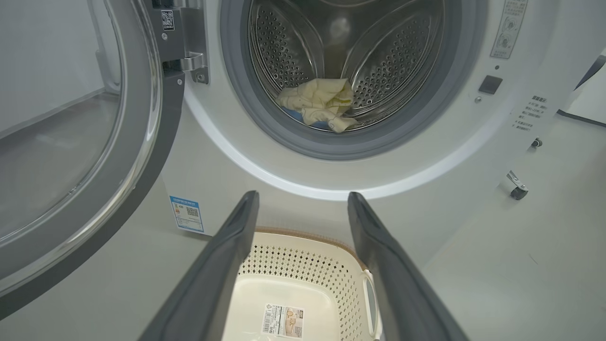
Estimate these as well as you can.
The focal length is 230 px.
The z-distance from the camera to point [131, 104] is 219 mm.
Along the camera's viewing axis, point [302, 237] is 458 mm out.
Point [528, 101] lies at roughly 276 mm from the camera.
In this image, the depth of point [374, 162] is roughly 385 mm.
